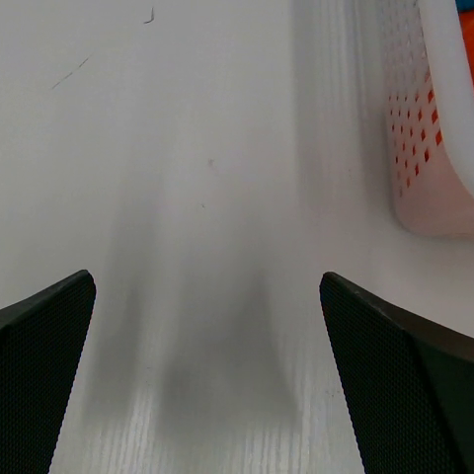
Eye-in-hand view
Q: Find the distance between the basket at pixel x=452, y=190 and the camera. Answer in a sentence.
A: The camera sees the basket at pixel x=452, y=190 at a depth of 15.2 cm.
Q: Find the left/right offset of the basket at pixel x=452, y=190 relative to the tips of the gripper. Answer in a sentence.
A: The side-to-side move that centers the gripper on the basket at pixel x=452, y=190 is 9.8 cm to the right.
